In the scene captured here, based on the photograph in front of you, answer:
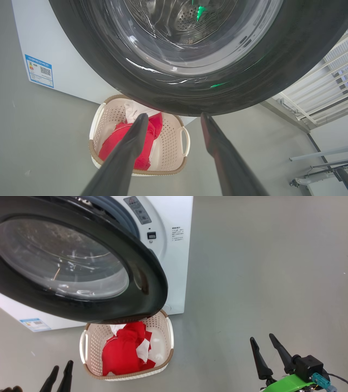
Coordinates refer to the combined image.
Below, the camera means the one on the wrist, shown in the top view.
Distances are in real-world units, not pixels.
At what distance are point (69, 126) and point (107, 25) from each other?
357 millimetres

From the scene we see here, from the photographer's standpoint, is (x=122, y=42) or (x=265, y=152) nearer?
(x=122, y=42)

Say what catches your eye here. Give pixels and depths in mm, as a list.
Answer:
- blue label (39, 70): 380 mm
- perforated steel drum (187, 18): 317 mm

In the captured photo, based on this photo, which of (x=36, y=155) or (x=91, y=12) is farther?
(x=36, y=155)

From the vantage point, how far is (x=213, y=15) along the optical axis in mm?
306

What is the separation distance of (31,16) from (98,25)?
164 mm

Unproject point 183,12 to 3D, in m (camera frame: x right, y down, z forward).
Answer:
(0.025, -0.195, 0.309)

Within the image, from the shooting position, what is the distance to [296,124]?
1.85m

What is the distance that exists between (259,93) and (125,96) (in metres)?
0.38

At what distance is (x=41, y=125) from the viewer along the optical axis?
0.39 m

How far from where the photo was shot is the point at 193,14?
309 mm

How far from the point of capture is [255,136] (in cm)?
109.3

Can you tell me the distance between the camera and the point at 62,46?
323 mm

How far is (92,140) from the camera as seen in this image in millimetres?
308

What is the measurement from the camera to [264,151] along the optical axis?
40.68 inches

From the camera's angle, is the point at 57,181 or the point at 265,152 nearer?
the point at 57,181

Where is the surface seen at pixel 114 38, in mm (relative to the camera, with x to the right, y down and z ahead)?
(-133, -128, 293)

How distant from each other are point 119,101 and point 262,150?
1.14m
